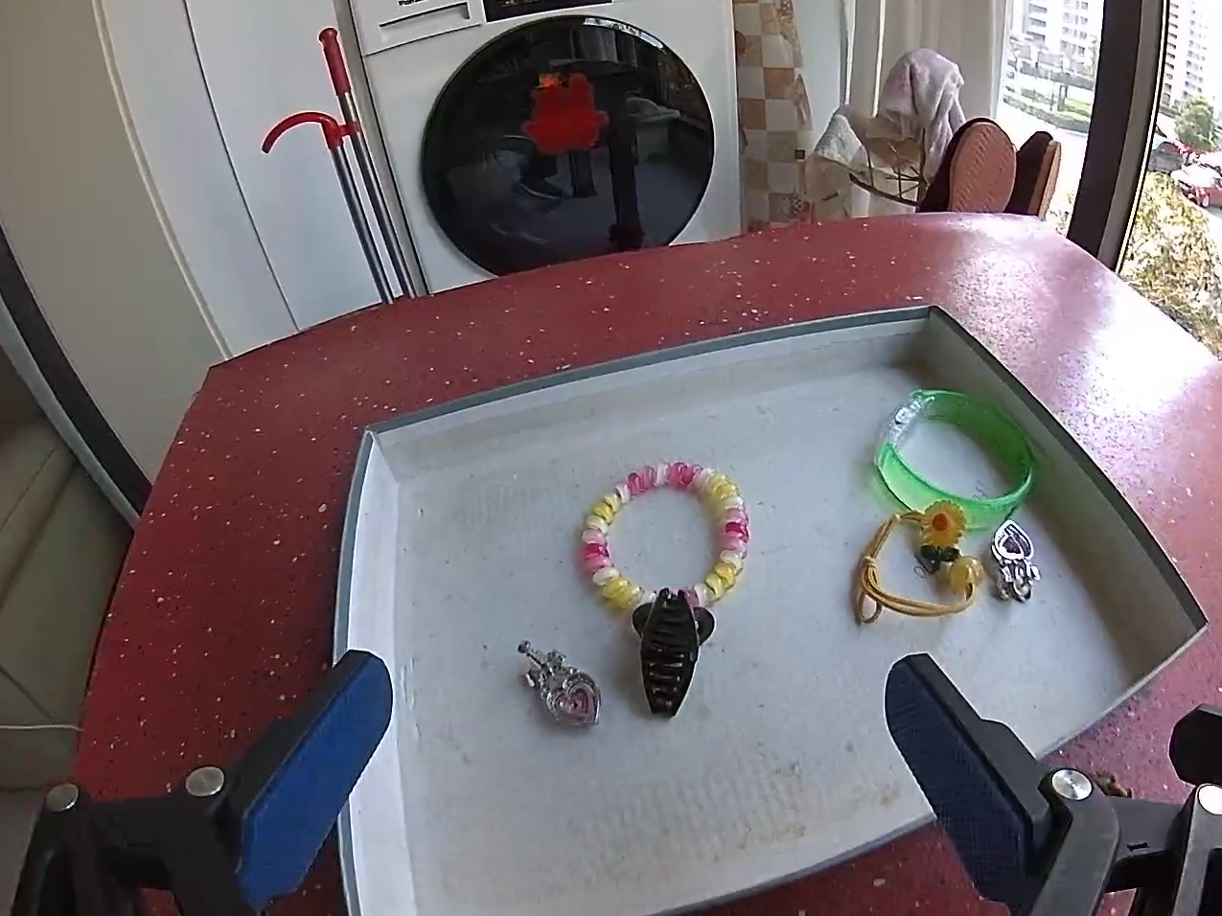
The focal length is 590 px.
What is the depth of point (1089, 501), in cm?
19.1
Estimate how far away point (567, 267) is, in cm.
40.4
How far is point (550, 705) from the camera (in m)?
0.183
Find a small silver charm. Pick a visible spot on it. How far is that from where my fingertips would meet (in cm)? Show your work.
Where the fingertips would meet: at (633, 639), depth ≈ 13.1 cm
Small silver charm: at (572, 698), depth ≈ 18.3 cm
Forward = object depth - fingertip depth = 18.3 - 13.1 = 5.2 cm
Right of the fingertips ≈ -2.0 cm
Down from the fingertips ≈ 3.4 cm
Distance = sqrt(forward^2 + right^2 + down^2) = sqrt(5.2^2 + (-2.0)^2 + 3.4^2) = 6.5 cm
